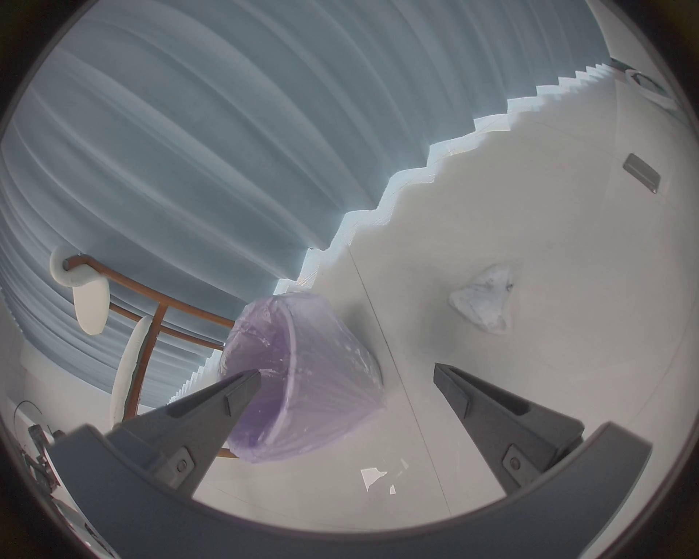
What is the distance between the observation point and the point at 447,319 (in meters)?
0.318

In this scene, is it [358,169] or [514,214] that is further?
[358,169]

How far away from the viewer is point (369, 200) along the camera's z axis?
550mm

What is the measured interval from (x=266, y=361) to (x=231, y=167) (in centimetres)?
44.0

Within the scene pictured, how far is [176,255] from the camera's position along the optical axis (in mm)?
478

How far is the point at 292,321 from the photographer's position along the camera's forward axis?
0.690ft

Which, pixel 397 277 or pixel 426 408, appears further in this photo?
pixel 397 277

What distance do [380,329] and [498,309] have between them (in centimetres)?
23.9

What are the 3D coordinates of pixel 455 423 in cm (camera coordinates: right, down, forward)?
(17.0, 22.8, 22.9)

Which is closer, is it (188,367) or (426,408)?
(426,408)

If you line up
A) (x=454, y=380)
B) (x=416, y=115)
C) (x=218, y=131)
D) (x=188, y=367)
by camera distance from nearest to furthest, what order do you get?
1. (x=454, y=380)
2. (x=218, y=131)
3. (x=416, y=115)
4. (x=188, y=367)

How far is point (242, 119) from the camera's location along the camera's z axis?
1.102 feet

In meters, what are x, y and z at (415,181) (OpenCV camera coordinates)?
(0.213, -0.310, 0.533)

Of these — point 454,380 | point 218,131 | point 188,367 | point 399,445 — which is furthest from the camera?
point 188,367

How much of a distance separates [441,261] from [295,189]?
418 millimetres

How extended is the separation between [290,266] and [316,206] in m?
0.222

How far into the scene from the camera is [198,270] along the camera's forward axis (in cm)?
53.7

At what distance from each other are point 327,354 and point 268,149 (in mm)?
500

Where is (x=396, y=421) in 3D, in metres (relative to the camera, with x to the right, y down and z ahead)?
(0.088, 0.259, 0.288)

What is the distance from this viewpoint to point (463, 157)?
0.444 metres

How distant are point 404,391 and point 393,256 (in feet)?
1.014

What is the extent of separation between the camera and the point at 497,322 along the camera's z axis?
22.2cm

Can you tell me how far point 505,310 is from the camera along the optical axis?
0.221 m
